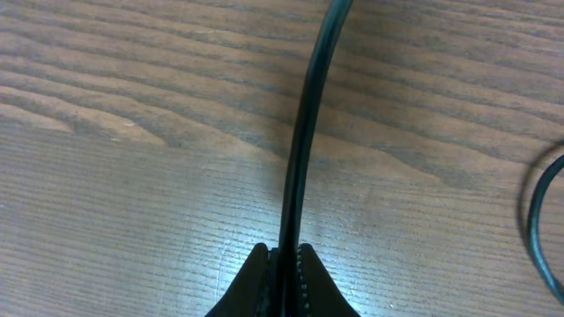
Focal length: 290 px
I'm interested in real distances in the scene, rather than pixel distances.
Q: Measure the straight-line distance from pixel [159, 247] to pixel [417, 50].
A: Around 7.5 inches, point to point.
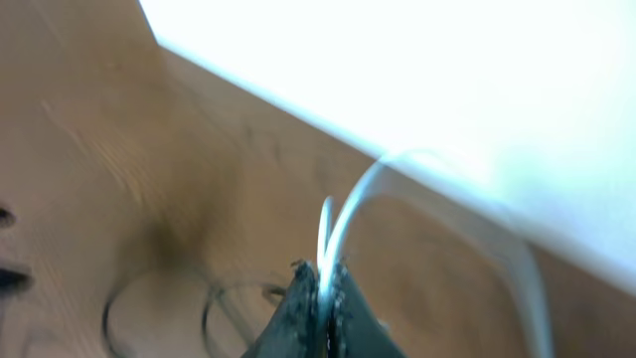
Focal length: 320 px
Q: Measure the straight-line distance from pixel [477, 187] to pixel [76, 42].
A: Around 39.4 inches, point to point.
